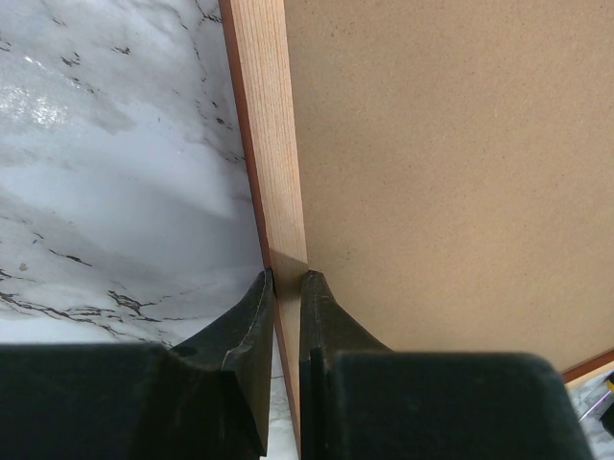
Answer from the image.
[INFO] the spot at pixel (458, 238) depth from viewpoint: 18.5 cm
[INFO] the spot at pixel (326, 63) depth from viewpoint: 12.1 cm
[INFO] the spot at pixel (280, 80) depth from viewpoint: 11.3 cm
